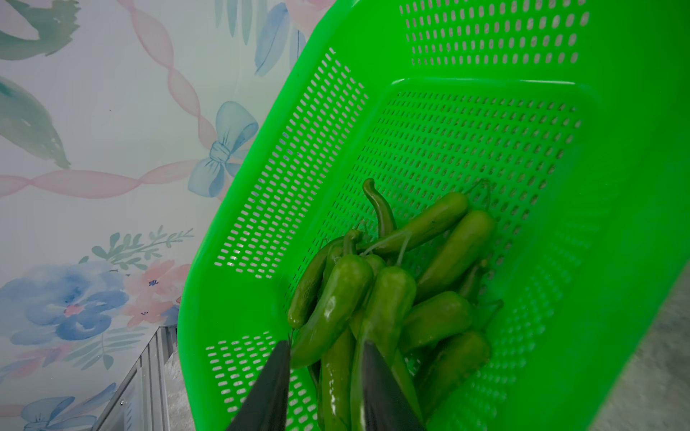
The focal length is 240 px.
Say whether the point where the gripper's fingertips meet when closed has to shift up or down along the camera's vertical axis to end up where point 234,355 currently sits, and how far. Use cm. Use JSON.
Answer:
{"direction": "down", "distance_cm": 6.9}

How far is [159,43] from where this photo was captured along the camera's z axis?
0.869ft

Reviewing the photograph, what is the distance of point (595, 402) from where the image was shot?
74 mm

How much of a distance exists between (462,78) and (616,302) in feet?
0.70

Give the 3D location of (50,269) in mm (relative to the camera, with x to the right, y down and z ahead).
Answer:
(-357, 65, 308)

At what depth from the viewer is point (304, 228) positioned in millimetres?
285

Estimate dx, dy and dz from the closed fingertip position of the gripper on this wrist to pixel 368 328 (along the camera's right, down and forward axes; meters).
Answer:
(0.019, 0.003, 0.029)

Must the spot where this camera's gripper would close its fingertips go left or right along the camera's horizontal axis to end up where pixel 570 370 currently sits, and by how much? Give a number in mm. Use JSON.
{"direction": "right", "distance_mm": 85}

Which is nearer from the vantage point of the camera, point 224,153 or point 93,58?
point 93,58

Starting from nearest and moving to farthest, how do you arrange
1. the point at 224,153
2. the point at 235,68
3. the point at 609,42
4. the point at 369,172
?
the point at 609,42, the point at 369,172, the point at 235,68, the point at 224,153

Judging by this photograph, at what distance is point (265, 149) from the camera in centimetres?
24.3

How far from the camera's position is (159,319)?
0.44 metres

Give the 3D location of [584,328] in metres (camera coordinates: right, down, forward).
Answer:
(0.094, 0.039, 0.089)

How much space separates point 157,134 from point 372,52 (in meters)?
0.27

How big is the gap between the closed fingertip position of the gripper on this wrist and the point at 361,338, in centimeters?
3.6

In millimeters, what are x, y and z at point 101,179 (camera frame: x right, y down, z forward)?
(-274, -41, 291)

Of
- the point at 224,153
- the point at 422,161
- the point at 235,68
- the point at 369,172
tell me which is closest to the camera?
the point at 422,161

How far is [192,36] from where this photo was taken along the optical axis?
278mm

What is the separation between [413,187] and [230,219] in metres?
0.18

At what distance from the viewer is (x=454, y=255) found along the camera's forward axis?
167 millimetres

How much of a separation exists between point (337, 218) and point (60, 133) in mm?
303

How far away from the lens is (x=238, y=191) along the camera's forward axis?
0.24 meters

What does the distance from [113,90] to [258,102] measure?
162 mm

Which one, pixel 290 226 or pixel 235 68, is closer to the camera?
pixel 290 226

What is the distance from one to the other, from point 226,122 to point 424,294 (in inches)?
12.68

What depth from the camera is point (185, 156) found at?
0.33m

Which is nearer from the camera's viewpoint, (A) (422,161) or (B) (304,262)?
(A) (422,161)
